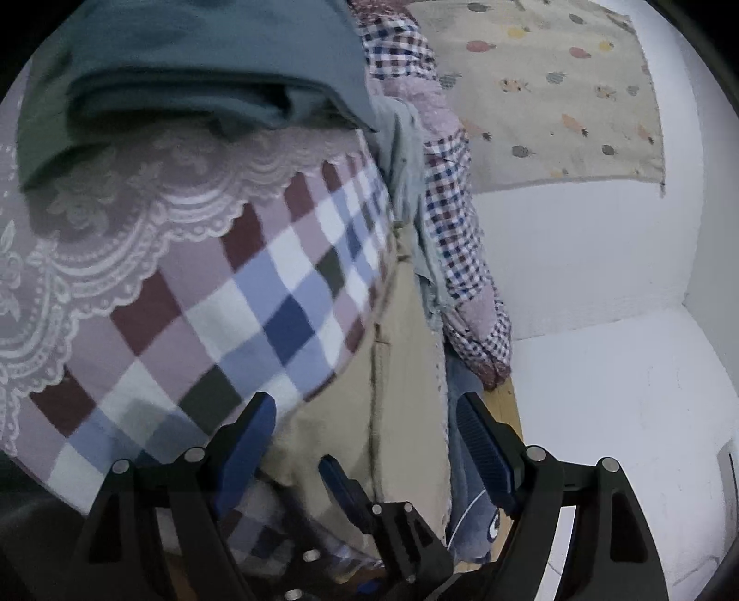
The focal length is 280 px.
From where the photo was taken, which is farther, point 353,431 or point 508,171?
point 508,171

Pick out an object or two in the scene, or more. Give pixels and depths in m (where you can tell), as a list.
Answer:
- small-checked shirt [453, 222]: 0.911 m
- pale grey-green garment [402, 153]: 0.423 m
- fruit-patterned cloth [554, 93]
- lace-edged cloth [138, 208]
- folded teal garment [184, 70]

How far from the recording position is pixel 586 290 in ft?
4.75

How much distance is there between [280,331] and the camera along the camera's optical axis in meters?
0.12

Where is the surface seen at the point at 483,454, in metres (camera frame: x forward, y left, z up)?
(0.083, -0.040, -0.045)

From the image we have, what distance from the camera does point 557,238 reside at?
4.256ft

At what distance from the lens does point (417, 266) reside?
0.53 meters

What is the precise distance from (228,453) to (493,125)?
59.26 inches

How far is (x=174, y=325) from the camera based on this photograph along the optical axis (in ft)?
0.27

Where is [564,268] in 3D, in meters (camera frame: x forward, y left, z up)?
(1.401, -1.220, 0.316)

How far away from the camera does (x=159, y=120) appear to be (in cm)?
5.7

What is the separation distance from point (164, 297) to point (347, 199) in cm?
14.9

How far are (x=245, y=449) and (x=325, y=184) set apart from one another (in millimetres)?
152

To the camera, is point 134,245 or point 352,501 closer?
point 134,245

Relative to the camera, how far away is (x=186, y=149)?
0.237 feet

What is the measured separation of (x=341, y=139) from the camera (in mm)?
186

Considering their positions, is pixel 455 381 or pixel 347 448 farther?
pixel 455 381

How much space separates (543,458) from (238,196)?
5.61 inches
